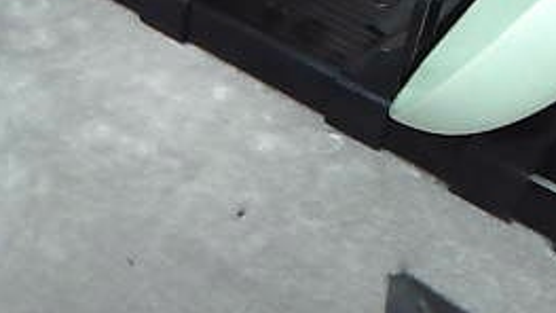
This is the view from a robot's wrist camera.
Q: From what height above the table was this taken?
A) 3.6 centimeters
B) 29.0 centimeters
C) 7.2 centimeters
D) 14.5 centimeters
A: B
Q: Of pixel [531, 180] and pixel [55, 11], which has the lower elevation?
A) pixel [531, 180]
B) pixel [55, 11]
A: B
